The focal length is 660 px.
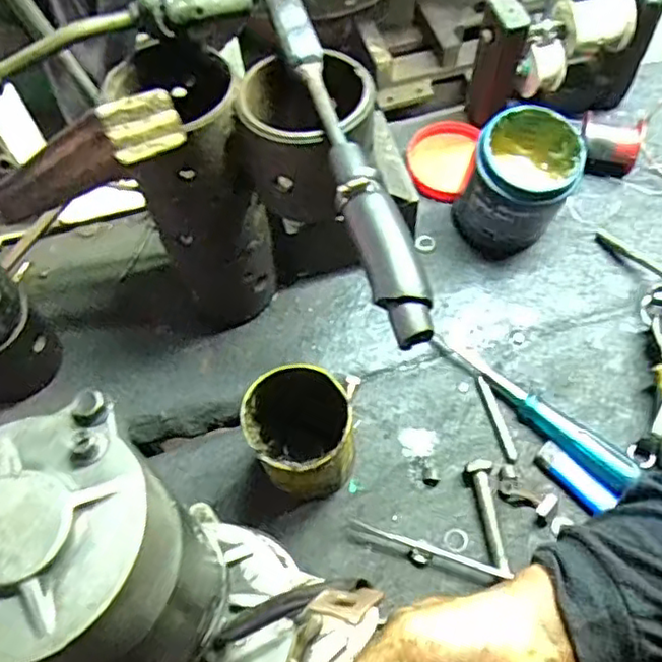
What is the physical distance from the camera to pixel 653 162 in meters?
0.67

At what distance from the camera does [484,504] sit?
51.2 cm

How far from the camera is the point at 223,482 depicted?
0.54 metres

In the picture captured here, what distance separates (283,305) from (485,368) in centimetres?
18.7

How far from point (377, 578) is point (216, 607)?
236 millimetres

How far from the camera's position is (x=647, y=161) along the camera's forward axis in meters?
0.67

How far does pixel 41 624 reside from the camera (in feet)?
0.64

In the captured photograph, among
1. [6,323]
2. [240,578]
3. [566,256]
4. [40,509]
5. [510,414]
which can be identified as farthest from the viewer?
[566,256]

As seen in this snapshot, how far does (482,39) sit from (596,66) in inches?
5.92

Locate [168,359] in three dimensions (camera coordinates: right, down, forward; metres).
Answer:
(-0.141, 0.025, 0.570)

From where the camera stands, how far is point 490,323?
58.8 centimetres

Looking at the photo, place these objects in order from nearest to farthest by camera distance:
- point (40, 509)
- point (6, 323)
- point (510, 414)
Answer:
1. point (40, 509)
2. point (6, 323)
3. point (510, 414)

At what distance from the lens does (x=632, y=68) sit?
667 mm

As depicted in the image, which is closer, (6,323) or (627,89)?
(6,323)

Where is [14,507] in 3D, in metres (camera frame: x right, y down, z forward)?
(-0.100, 0.056, 0.208)

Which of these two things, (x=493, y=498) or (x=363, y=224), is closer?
(x=363, y=224)

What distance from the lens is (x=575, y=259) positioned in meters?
0.62

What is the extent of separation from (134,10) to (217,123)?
0.09m

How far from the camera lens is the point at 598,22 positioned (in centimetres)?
61.8

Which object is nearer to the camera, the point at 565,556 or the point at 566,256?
the point at 565,556

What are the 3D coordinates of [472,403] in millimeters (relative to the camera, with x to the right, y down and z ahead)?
(120, 61, 554)

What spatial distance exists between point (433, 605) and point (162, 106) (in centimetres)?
28.1

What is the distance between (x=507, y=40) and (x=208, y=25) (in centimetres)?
28.7
